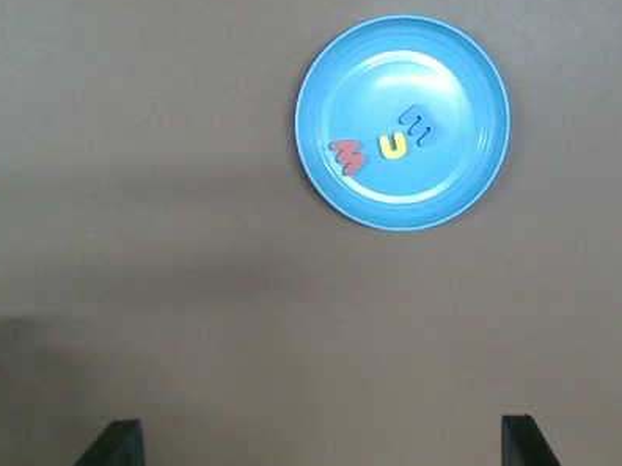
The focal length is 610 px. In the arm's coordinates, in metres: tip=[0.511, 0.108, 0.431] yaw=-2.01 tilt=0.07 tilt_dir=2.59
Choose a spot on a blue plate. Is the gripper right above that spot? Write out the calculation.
Blue plate: at (401, 112)
Spot straight below the gripper: (352, 185)
Gap right in the picture ≈ 0.047 m
Gap up in the picture ≈ 0.069 m
Picture right, in the arm's axes = (cos(yaw), sin(yaw)) = (cos(-2.01), sin(-2.01)) = (-0.425, -0.905)
Picture up, in the arm's axes = (-sin(yaw), cos(yaw)) = (0.905, -0.425)
Move = gap right × picture right + gap up × picture up = 0.047 × (-0.425, -0.905) + 0.069 × (0.905, -0.425) = (0.042, -0.072) m
Goal = tip + move = (0.511, 0.108) + (0.042, -0.072) = (0.553, 0.036) m
Distance to move = √(0.042² + (-0.072)²) = 0.083 m
Lined up (within 0.02 m)? 0.083 ≥ 0.02, so no
